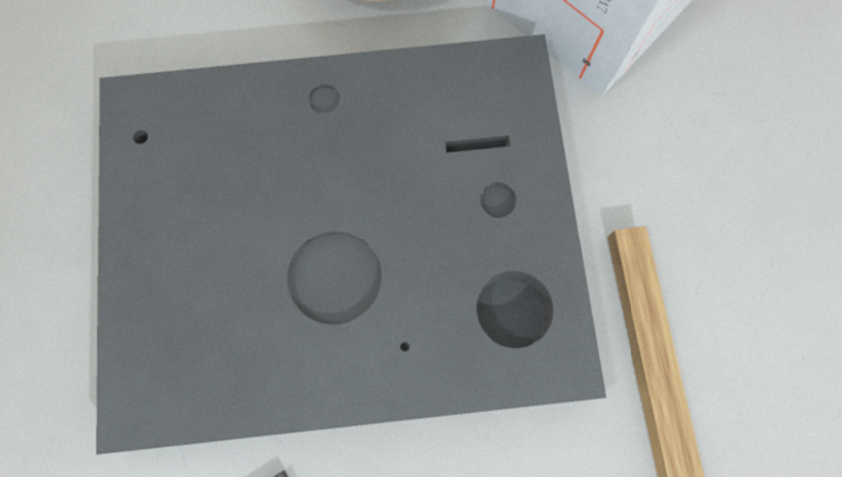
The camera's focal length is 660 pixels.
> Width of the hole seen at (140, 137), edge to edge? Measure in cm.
0.7 cm
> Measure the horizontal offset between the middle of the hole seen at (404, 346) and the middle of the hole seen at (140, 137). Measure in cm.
15.0 cm
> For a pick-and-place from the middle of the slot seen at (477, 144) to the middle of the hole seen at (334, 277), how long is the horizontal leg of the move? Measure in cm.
8.6 cm
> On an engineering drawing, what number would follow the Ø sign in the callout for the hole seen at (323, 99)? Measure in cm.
1.4 cm
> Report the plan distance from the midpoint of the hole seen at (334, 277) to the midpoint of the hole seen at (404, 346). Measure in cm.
4.2 cm
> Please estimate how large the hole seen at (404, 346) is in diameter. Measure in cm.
0.4 cm
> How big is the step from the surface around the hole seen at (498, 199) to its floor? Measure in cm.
0.6 cm
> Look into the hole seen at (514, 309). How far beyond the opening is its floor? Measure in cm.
2.1 cm
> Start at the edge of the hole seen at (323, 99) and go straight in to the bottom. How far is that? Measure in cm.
0.4 cm
